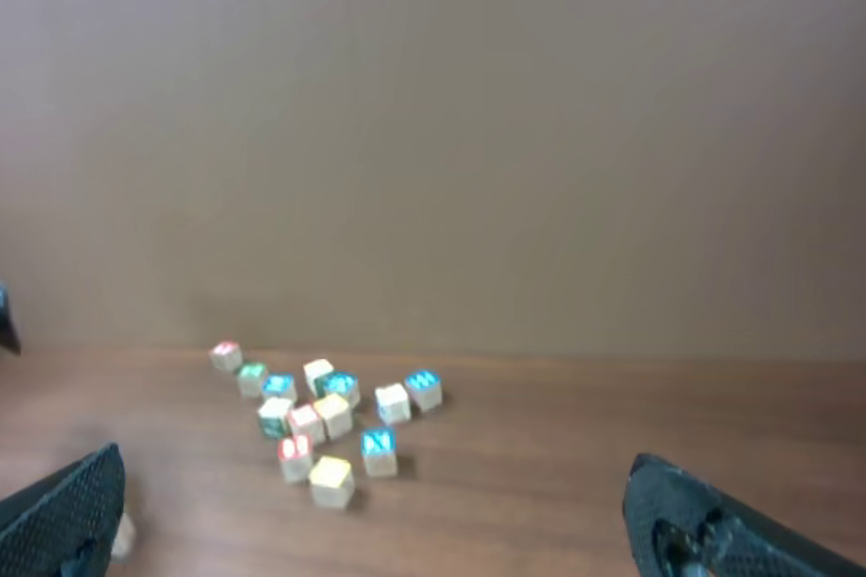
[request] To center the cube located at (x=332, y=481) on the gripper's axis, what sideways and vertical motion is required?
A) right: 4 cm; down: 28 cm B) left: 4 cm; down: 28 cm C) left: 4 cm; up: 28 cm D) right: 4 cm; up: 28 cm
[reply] B) left: 4 cm; down: 28 cm
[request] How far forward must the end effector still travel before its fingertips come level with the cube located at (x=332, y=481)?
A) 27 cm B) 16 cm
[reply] A) 27 cm
